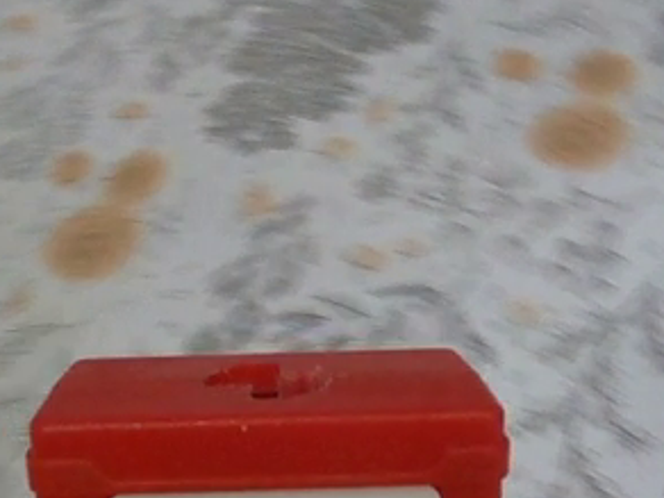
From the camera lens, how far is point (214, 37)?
489 mm

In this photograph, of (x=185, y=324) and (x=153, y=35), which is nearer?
(x=185, y=324)

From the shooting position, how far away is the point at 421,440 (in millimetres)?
68

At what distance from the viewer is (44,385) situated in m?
0.356

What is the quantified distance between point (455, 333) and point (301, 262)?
74 mm

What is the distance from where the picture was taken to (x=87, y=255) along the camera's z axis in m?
0.400

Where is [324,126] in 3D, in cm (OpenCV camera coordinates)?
(-0.5, -5.7, 42.7)

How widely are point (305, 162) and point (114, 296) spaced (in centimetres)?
10.7

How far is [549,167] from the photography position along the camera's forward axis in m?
0.386

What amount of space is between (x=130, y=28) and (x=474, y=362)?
29.9 cm

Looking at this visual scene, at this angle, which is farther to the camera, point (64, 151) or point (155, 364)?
point (64, 151)

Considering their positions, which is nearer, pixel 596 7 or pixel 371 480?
pixel 371 480

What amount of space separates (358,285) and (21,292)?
0.154 m

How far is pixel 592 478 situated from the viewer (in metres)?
0.292

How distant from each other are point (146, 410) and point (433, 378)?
0.025 metres

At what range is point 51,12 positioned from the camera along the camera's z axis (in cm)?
53.8

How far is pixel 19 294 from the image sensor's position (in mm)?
393

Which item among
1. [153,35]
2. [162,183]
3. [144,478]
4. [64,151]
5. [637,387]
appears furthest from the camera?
[153,35]

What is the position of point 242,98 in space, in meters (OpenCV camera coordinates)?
(-0.046, -0.074, 0.452)

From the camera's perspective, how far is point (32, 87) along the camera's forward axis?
493 millimetres

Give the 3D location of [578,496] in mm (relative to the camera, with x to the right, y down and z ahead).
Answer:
(80, 81, 289)

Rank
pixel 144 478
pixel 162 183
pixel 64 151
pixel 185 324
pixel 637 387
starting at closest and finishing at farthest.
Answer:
pixel 144 478 < pixel 637 387 < pixel 185 324 < pixel 162 183 < pixel 64 151

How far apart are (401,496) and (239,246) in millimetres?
323
